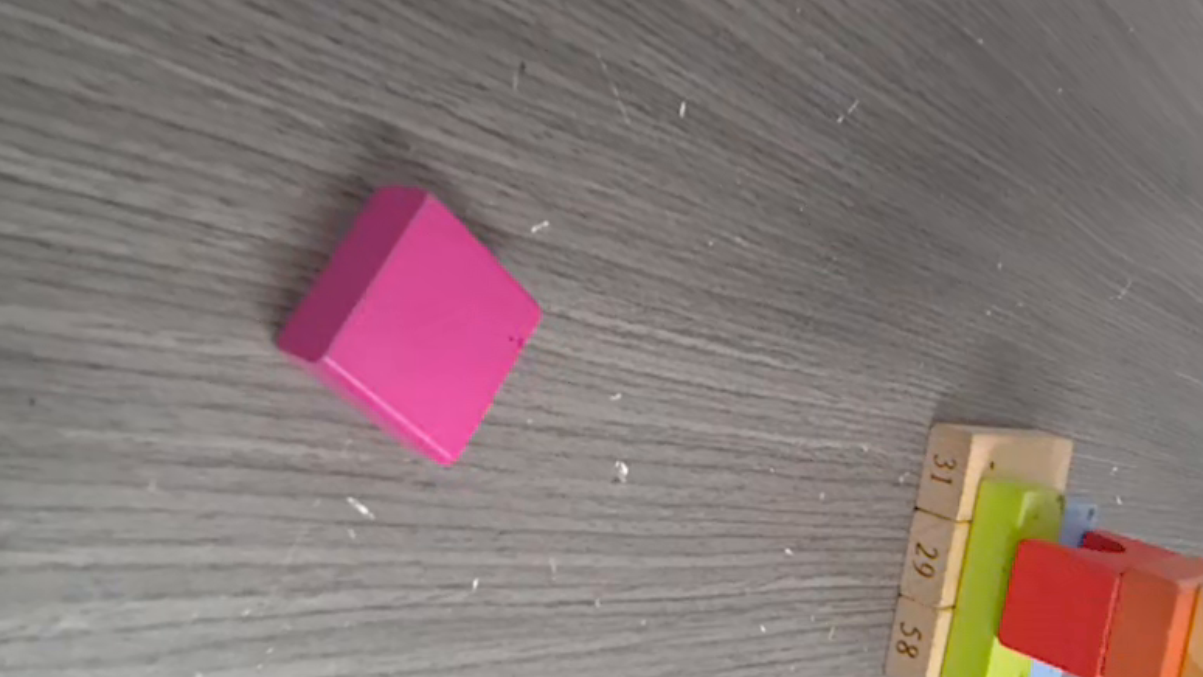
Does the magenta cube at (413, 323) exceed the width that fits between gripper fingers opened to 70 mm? No.
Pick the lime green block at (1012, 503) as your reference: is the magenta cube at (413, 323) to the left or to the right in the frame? Left.
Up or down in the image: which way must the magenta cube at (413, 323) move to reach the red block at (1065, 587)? Down.
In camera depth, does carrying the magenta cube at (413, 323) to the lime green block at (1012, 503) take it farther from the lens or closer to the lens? Farther.
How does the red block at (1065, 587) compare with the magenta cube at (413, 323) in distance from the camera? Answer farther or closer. Farther.
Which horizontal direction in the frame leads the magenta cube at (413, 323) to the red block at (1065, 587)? Right.
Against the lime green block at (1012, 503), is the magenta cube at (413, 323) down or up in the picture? Up.
